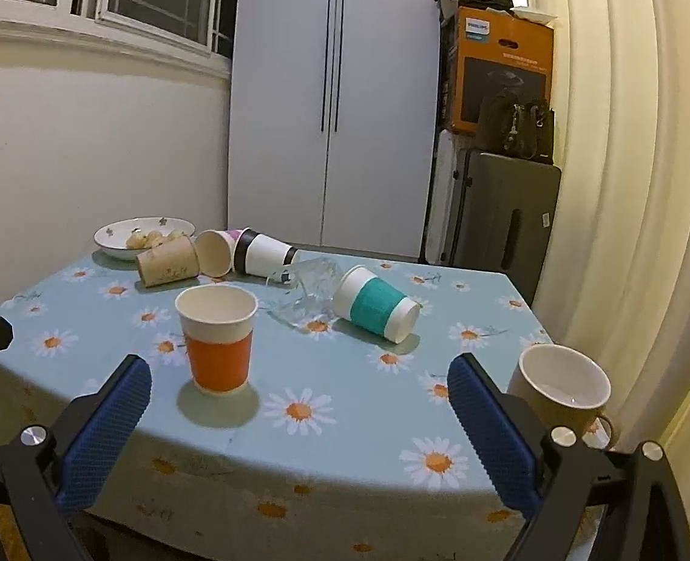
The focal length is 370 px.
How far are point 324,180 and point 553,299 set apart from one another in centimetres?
116.5

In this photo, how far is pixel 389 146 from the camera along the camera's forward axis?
1671 mm

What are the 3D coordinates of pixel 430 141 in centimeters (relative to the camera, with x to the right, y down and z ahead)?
(41.8, -64.6, 164.3)

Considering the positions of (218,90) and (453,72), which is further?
(218,90)

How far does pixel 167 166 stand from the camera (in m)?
1.25

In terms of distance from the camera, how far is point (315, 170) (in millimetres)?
1745

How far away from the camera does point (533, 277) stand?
1314 mm

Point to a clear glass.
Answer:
(309, 286)

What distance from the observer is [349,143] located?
1.68 metres

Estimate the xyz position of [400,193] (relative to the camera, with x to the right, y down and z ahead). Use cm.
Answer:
(27.2, -41.5, 175.4)

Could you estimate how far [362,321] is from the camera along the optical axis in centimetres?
45.0

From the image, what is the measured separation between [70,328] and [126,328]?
7.8 cm

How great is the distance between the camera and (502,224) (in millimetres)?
1252

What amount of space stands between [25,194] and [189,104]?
2.937 ft

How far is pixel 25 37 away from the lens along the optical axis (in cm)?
44.5

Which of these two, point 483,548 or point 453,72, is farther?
point 453,72

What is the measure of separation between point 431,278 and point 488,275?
0.445 ft

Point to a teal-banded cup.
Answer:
(377, 303)

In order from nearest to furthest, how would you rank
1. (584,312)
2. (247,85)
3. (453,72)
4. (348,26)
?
(584,312), (453,72), (348,26), (247,85)
